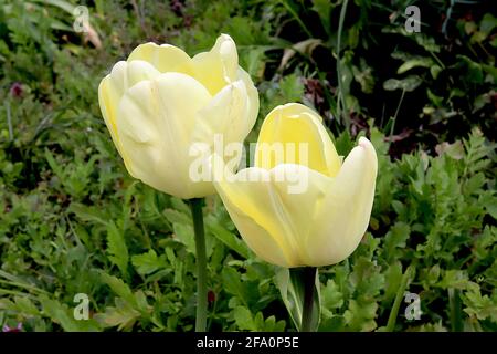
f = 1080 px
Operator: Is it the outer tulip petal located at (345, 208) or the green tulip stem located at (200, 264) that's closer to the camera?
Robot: outer tulip petal
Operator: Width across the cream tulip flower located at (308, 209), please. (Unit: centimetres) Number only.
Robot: 6.2
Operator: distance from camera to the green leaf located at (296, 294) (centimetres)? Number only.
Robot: 47.7
